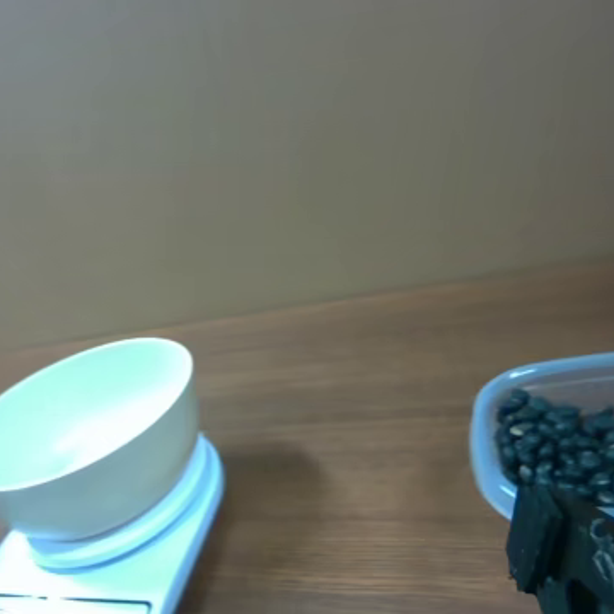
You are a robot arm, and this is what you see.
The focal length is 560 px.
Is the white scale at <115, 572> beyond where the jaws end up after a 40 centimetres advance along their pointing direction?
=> No.
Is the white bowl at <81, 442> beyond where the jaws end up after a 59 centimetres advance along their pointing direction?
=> No.
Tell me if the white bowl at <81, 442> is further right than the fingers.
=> No.
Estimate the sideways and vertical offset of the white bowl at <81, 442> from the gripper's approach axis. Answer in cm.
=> Left 14.0 centimetres / down 20.3 centimetres.
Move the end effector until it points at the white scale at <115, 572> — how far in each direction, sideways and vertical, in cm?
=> Left 8.7 centimetres / down 20.9 centimetres.
